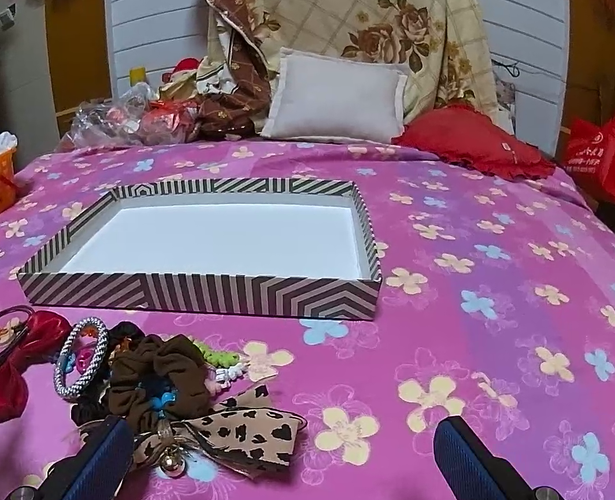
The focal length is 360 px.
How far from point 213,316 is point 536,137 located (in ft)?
4.629

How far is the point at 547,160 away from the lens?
2.435ft

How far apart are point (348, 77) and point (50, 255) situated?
1.007m

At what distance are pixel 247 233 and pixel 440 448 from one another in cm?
31.9

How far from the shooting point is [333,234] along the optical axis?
1.291 feet

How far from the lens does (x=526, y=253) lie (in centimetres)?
39.6

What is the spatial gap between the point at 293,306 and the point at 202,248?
0.480ft

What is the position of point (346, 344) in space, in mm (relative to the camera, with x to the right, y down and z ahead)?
(28, 67, 247)

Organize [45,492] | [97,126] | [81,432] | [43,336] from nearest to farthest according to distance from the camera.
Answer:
[45,492], [81,432], [43,336], [97,126]

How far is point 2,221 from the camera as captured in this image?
1.609 ft

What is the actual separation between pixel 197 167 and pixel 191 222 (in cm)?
26.7

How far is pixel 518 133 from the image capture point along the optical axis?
113.9 centimetres

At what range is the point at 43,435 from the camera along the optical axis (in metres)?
0.157

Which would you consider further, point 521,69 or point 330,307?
point 521,69

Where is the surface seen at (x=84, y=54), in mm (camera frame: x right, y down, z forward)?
(-886, -884, 1127)

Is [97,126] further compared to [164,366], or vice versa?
[97,126]

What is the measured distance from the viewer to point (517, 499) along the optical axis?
0.185ft

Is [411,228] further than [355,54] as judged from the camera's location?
No

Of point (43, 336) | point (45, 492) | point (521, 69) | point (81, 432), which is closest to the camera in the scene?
point (45, 492)

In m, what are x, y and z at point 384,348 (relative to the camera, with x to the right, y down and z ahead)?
(0.056, 0.069, 0.244)

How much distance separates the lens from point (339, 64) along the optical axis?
3.507 feet

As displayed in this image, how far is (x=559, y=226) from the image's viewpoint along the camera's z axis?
50.2 centimetres

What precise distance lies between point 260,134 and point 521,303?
89.1 cm
